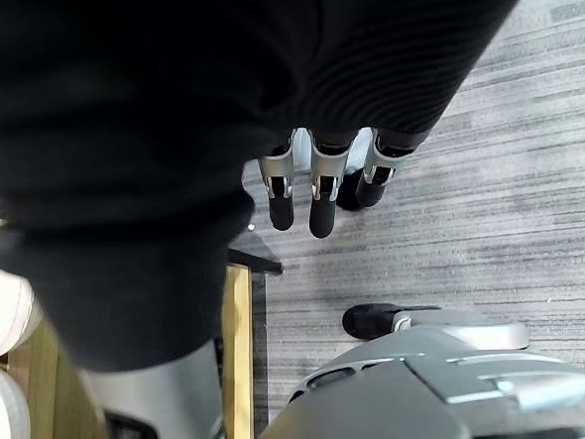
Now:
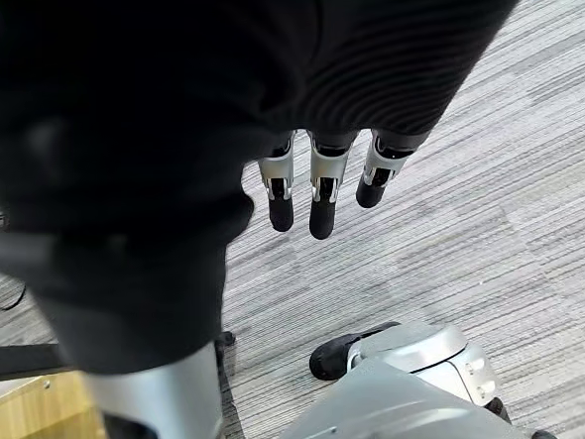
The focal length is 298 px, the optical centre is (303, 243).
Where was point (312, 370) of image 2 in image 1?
[344, 323]
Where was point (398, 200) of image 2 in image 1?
[491, 188]
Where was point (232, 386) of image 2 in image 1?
[267, 312]
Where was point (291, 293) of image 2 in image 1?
[345, 248]
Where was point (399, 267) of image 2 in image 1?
[465, 257]
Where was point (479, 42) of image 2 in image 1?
on the gripper
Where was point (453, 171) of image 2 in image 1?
[567, 175]
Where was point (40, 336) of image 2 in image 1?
hidden
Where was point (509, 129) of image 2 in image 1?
out of view
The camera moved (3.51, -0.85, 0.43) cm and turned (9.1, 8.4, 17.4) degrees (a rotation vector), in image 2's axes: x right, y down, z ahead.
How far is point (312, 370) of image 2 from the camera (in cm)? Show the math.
Match in image 1: (344, 323)
Lens distortion: small
Without the rotation = (344, 323) rotated by (-9.1, -8.4, -17.4) degrees = (332, 364)
Shift in x = 332 - 312 = 20 px
Pixels from centre = 332 - 303 = 29 px
Depth = (focal length * move right - pixels from centre * move ahead) / shift = (298 * 3.51 - 29 * 0.43) / 20 = (1045.98 - 12.47) / 20 = 1033.51 / 20 = 51.7 cm
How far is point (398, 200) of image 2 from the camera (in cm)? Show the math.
Match in image 1: (491, 188)
Lens distortion: small
Without the rotation = (491, 188) rotated by (-9.1, -8.4, -17.4) degrees = (416, 195)
Shift in x = 416 - 398 = 18 px
Pixels from centre = 416 - 303 = 113 px
Depth = (focal length * move right - pixels from centre * move ahead) / shift = (298 * 3.51 - 113 * 0.43) / 18 = (1045.98 - 48.59) / 18 = 997.39 / 18 = 55.4 cm
